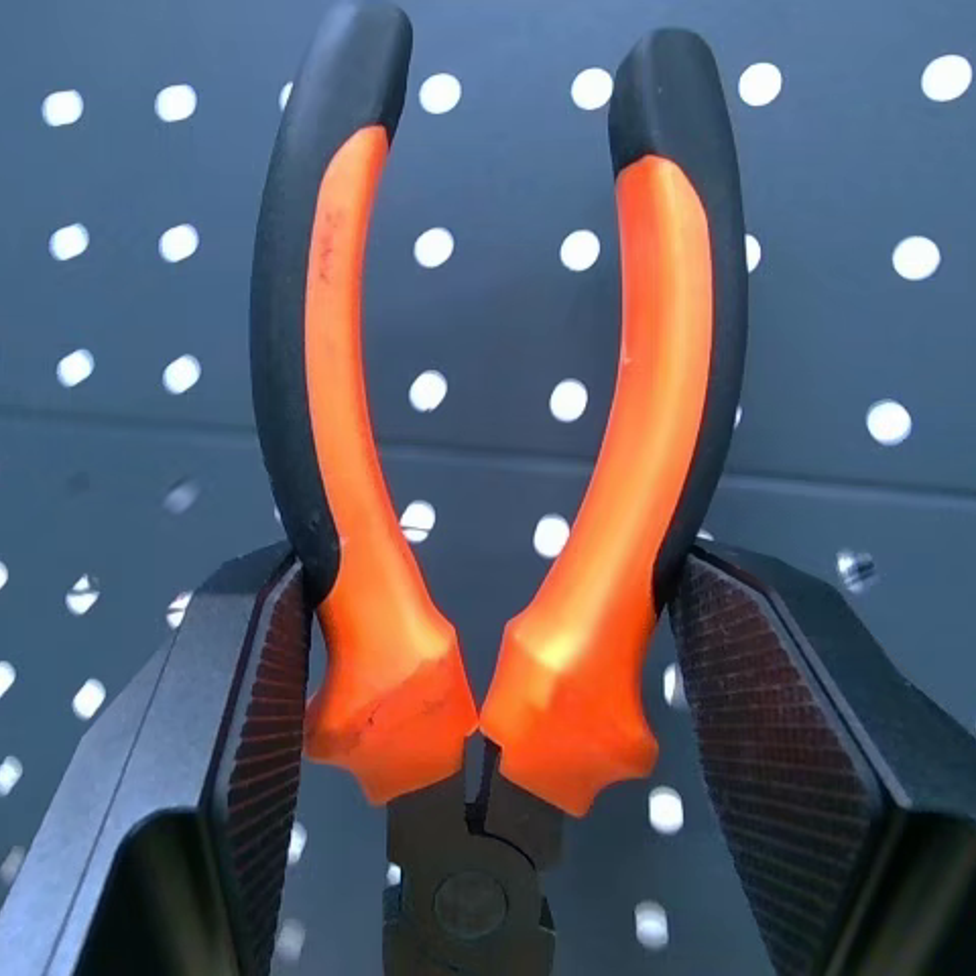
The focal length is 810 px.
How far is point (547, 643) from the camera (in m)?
0.088
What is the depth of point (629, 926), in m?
0.129
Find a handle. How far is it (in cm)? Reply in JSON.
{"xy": [562, 712], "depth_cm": 8.7}
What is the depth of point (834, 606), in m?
0.075
